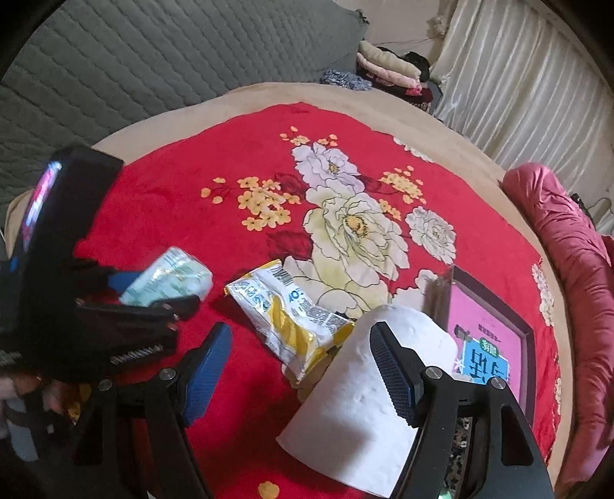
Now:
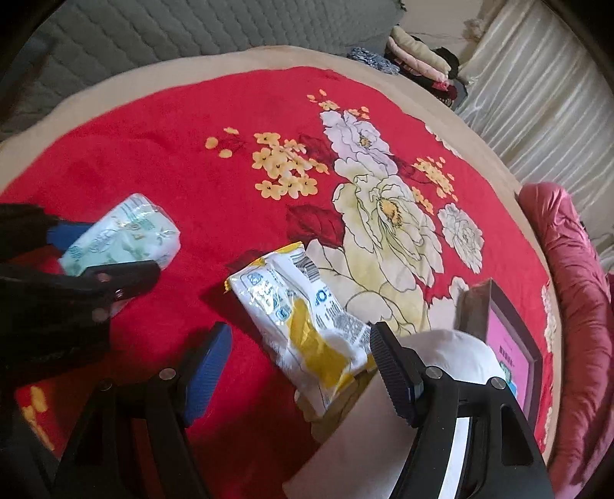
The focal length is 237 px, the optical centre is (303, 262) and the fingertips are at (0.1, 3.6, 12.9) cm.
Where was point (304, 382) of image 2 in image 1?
[287, 357]
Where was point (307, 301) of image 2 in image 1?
[281, 297]
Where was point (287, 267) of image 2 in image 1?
[267, 277]
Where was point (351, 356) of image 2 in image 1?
[318, 333]
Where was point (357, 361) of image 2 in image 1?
[323, 337]
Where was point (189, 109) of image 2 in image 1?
[184, 165]
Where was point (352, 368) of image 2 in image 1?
[320, 342]
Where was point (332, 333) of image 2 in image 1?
[304, 319]
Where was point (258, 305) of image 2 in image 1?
[247, 302]
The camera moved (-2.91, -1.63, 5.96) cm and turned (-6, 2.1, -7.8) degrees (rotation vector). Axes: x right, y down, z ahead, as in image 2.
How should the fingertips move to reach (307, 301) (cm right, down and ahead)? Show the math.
Match in image 1: (281, 297)
Lens distortion: small
With the camera's turn undone = (281, 297) rotated by (6, -2.1, 7.8) degrees = (270, 268)
Shift in x = 270 - 307 = -37 px
Pixels from centre = 270 - 303 = -33 px
Depth = (focal length · move right - pixels from centre · move ahead) / shift = (237 · (-2.91) - (-33) · 5.96) / (-37) = (-689.67 - (-196.68)) / (-37) = -492.99 / (-37) = 13.3 cm
Right of the camera = (x - centre x) · depth / focal length = (307 - 303) · 13.3 / 237 = 0.2 cm
Down from the camera = (y - centre y) · depth / focal length = (301 - 262) · 13.3 / 237 = 2.2 cm
From the fingertips = (right, down, depth) - fingertips = (0.2, 2.2, 13.3) - (0.1, 3.6, 12.9) = (0.1, -1.4, 0.4) cm
Between the fingers? maybe
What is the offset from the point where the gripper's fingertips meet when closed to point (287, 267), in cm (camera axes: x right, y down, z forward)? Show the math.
Match in image 1: (267, 277)
Lens distortion: small
With the camera's turn undone = (267, 277) rotated by (6, -2.1, 7.8) degrees = (258, 247)
Shift in x = 258 - 287 = -29 px
Pixels from centre = 258 - 303 = -45 px
Depth = (focal length · move right - pixels from centre · move ahead) / shift = (237 · (-2.91) - (-45) · 5.96) / (-29) = (-689.67 - (-268.2)) / (-29) = -421.47 / (-29) = 14.5 cm
Right of the camera = (x - centre x) · depth / focal length = (287 - 303) · 14.5 / 237 = -1.0 cm
Down from the camera = (y - centre y) · depth / focal length = (267 - 262) · 14.5 / 237 = 0.3 cm
From the fingertips = (right, down, depth) - fingertips = (-1.0, 0.3, 14.5) - (0.1, 3.6, 12.9) = (-1.1, -3.3, 1.6) cm
Between the fingers? no
